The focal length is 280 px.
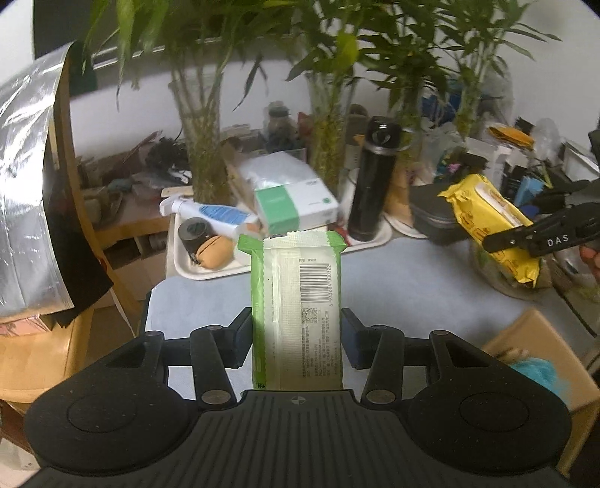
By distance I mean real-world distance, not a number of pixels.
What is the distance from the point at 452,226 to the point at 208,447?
0.555 meters

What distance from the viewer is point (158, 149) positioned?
0.705 metres

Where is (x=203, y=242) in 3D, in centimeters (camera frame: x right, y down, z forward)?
(-16.7, -1.3, 47.3)

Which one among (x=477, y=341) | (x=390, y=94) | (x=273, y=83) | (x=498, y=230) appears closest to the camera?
(x=498, y=230)

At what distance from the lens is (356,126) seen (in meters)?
0.816

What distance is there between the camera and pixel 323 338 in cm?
13.2

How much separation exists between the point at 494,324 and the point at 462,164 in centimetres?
43.6

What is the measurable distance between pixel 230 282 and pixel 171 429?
41.0 centimetres

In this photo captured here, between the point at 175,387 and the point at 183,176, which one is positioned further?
the point at 183,176

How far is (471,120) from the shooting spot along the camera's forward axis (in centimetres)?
63.3

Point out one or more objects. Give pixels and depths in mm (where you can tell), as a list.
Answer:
- green-white tissue box (296, 203): 473 mm
- white tray (195, 270): 453 mm
- cardboard box (536, 360)
- grey-blue table (413, 285): 460 mm
- black flask (371, 188): 468 mm

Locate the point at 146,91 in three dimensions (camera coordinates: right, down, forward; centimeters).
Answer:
(-54.7, -56.7, 77.1)

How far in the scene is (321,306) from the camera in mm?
136

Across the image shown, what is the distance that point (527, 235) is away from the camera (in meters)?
0.186

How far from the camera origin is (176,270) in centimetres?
45.8

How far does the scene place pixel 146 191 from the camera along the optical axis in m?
0.673

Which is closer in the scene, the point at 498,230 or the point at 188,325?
the point at 498,230

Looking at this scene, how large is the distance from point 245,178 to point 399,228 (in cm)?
33.7
